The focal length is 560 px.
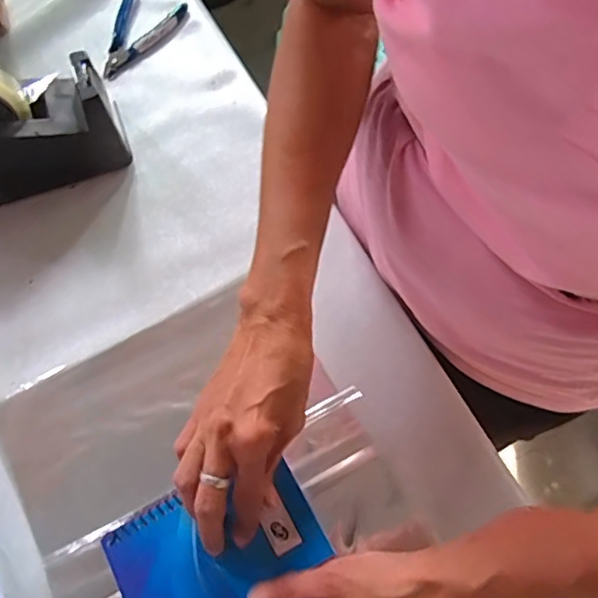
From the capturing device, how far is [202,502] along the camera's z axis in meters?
0.33

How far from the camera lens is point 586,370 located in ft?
1.38

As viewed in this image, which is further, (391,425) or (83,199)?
(83,199)

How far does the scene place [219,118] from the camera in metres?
0.56

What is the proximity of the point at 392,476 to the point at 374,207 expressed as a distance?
0.21m

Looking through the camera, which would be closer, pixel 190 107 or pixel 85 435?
pixel 85 435

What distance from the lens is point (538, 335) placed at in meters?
0.39

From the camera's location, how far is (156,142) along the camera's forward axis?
1.806ft

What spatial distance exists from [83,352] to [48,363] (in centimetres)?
3.0

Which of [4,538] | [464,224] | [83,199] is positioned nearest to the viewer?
[464,224]

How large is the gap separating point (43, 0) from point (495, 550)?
684 millimetres

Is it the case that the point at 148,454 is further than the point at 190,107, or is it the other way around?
the point at 190,107

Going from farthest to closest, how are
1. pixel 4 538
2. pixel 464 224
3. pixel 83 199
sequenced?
pixel 83 199 → pixel 4 538 → pixel 464 224

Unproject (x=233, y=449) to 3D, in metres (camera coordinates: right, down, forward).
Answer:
(-0.038, 0.088, 0.328)

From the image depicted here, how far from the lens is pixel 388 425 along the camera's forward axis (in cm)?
45.7

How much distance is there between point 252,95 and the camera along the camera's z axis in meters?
0.56

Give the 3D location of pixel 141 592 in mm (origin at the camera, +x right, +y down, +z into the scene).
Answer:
(-101, 187, 358)

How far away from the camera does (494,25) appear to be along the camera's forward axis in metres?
0.20

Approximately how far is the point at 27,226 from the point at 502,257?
414 millimetres

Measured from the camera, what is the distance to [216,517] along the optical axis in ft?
1.09

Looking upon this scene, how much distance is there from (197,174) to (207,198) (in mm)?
29

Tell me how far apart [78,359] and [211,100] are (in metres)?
0.29

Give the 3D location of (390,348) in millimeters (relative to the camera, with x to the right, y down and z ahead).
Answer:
(75, 41, 475)
